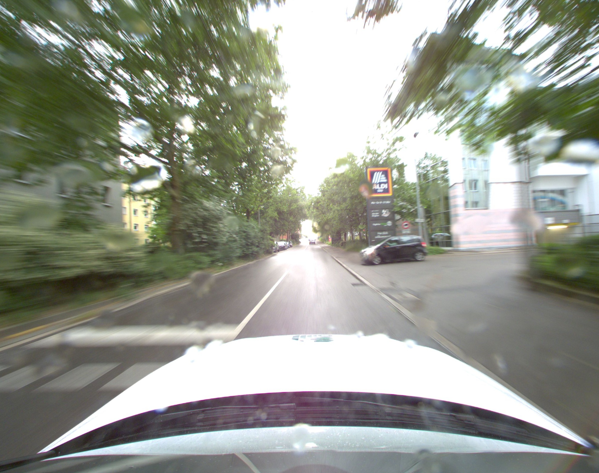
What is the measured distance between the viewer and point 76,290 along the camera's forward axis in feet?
20.3

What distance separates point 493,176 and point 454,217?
16.0 feet

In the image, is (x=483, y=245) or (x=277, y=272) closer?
(x=277, y=272)

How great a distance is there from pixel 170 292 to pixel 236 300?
109 inches

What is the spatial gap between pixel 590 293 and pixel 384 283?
466 cm

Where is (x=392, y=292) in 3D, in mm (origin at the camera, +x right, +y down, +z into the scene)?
(2620, 1551, 6811)

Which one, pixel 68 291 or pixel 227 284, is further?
pixel 227 284

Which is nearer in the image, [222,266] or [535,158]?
[535,158]

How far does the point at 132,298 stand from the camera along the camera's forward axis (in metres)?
6.91

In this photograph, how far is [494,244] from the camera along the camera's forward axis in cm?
1977

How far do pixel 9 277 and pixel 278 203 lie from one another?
57.4m

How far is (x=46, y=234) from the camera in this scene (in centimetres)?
505

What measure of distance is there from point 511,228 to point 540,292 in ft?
63.3

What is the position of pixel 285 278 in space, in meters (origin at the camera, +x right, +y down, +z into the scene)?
(-0.59, 1.74, 10.48)

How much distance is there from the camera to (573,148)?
4780mm

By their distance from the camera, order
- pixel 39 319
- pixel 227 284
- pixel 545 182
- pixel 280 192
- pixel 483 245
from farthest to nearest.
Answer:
pixel 280 192
pixel 545 182
pixel 483 245
pixel 227 284
pixel 39 319

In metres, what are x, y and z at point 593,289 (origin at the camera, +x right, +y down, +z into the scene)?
(5.83, 1.04, 4.68)

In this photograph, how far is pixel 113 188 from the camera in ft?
70.4

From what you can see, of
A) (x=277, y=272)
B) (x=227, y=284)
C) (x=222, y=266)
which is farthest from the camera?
(x=222, y=266)

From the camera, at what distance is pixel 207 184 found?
47.1ft

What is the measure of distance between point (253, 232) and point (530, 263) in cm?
1913

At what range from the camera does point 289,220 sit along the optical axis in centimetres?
6562

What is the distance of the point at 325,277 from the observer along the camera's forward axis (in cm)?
1044
